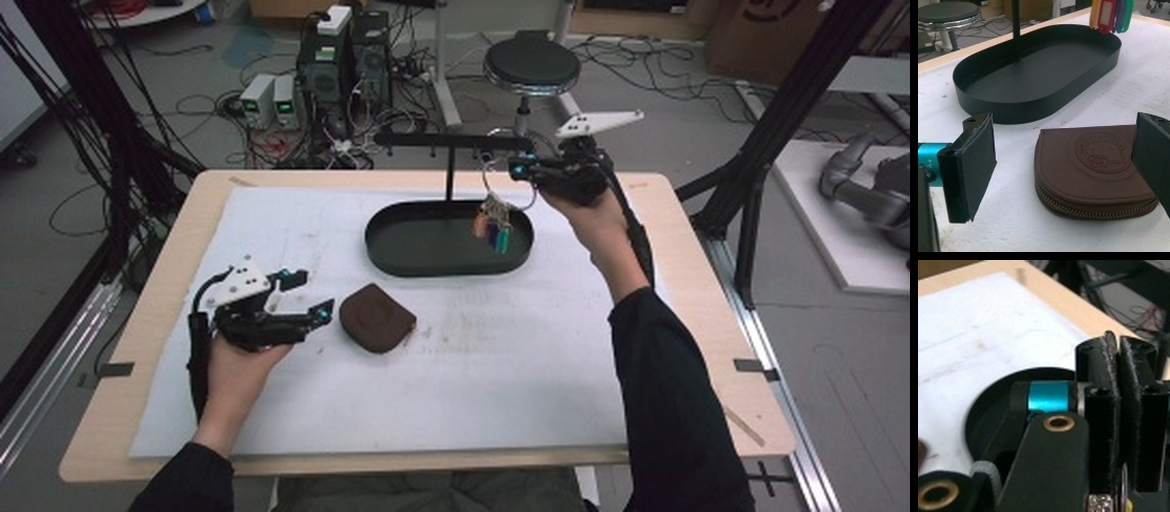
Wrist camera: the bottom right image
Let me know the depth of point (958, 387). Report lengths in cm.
43.2 centimetres.
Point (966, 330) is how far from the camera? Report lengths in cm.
51.5 centimetres.
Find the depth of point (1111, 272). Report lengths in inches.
9.9 inches.
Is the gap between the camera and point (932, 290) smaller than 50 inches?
Yes.
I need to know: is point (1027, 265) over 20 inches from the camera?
Yes.
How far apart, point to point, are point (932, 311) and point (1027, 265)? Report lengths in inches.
8.9 inches.
